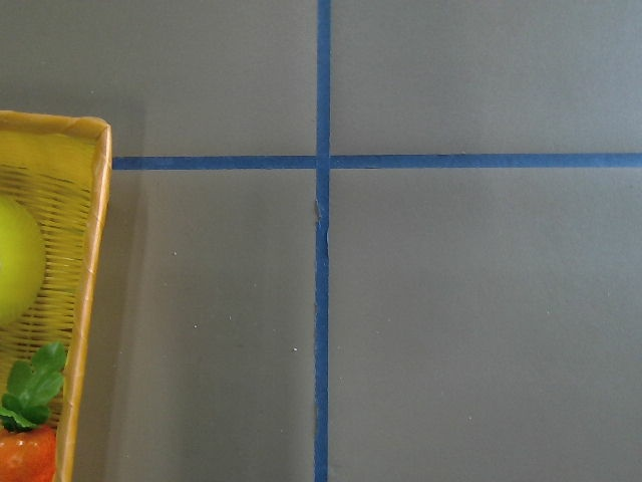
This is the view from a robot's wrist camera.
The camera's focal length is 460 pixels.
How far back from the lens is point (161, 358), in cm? 35.4 cm
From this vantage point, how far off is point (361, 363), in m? 0.347 m
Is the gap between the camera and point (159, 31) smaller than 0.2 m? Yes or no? no
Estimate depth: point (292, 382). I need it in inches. 13.7 in
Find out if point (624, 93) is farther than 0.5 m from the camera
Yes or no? no
